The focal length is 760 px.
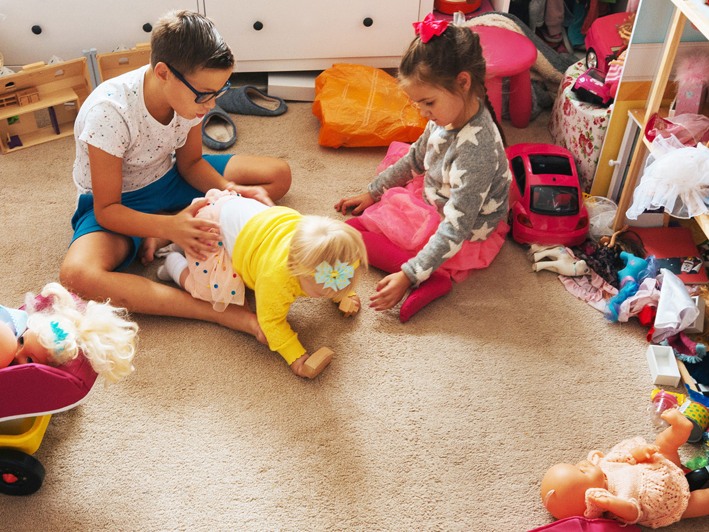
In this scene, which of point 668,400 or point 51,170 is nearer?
point 668,400

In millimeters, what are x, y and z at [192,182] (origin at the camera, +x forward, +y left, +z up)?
(2245, 466, 244)

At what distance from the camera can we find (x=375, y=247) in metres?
2.15

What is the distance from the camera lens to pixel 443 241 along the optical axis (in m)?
2.00

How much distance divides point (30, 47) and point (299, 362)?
1.69m

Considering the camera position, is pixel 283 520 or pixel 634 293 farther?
pixel 634 293

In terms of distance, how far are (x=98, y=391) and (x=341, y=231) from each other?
723 mm

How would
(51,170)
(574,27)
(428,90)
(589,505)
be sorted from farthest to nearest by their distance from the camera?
(574,27)
(51,170)
(428,90)
(589,505)

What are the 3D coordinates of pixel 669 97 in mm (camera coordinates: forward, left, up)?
(2132, -913, 487)

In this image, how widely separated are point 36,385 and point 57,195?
3.69 ft

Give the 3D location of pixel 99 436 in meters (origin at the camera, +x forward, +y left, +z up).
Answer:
(1.78, 0.57, -0.39)

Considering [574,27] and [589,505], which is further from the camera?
[574,27]

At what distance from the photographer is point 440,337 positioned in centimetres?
202

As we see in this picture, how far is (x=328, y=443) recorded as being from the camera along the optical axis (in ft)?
5.77

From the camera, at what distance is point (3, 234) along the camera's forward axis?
233 centimetres

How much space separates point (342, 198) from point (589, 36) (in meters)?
1.04

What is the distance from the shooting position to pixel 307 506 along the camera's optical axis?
1637 millimetres

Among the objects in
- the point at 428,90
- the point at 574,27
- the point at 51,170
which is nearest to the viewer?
the point at 428,90

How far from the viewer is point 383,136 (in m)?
2.65

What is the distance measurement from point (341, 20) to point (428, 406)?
1636 millimetres

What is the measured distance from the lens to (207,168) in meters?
2.23

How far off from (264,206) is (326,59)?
111 centimetres

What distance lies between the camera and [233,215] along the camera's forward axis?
1.93m
